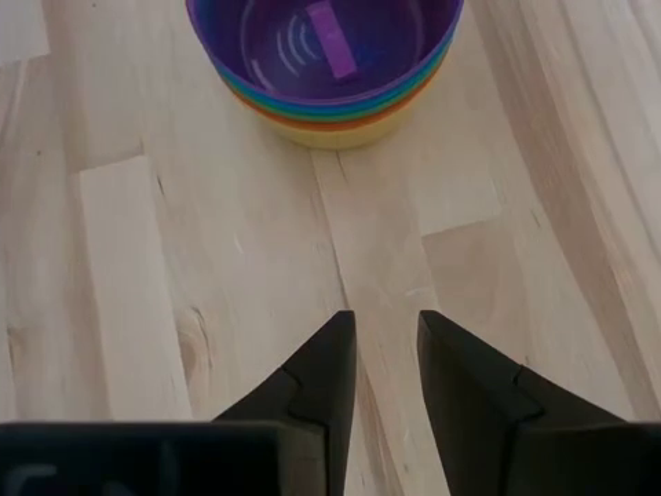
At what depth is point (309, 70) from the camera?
0.230 metres

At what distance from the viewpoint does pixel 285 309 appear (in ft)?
0.778

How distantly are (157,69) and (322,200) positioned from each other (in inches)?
5.05

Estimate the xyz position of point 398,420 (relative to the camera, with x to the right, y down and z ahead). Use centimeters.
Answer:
(3.5, 8.7, 22.3)

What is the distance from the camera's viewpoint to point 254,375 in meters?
0.233

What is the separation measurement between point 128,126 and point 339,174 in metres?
0.126

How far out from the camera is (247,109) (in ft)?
0.848

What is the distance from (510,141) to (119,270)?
22.7 cm

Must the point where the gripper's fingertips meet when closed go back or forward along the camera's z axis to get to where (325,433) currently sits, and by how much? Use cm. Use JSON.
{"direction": "back", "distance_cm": 5.0}

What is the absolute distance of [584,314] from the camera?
0.732ft

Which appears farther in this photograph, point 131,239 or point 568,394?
point 131,239

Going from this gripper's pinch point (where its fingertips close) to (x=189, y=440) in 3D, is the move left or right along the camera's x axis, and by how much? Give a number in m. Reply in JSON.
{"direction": "left", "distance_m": 0.027}

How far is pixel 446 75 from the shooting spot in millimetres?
251

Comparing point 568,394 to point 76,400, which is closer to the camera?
point 568,394

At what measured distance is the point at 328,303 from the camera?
236 mm

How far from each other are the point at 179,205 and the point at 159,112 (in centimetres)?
5.8

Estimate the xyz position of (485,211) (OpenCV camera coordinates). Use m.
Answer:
(0.084, -0.020, 0.236)

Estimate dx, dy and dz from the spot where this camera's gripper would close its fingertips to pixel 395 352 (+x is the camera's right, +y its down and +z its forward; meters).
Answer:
(0.018, 0.035, 0.120)

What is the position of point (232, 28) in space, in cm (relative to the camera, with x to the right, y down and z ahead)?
(-4.8, -10.7, 21.9)

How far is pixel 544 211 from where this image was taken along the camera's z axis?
23.4 centimetres

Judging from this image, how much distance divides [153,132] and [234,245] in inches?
3.28

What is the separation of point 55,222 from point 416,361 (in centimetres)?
21.4

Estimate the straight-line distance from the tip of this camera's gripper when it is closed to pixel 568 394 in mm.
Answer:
48

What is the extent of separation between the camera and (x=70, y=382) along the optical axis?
241 millimetres

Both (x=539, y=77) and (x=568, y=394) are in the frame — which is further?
(x=539, y=77)
